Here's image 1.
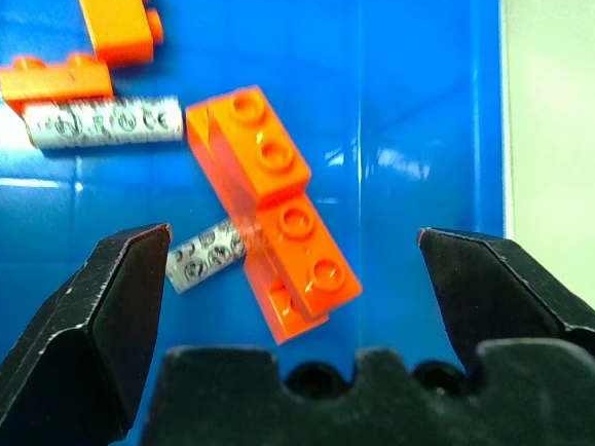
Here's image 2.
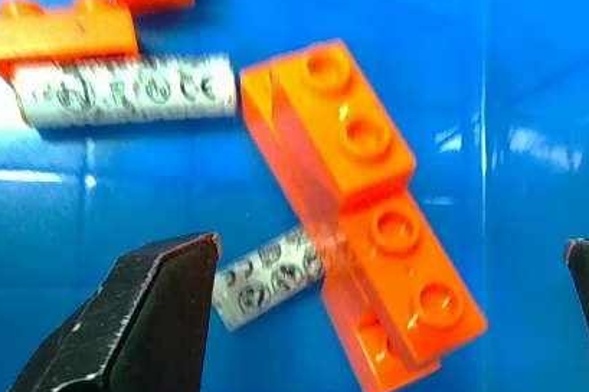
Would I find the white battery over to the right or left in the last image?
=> left
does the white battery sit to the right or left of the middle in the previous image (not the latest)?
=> left
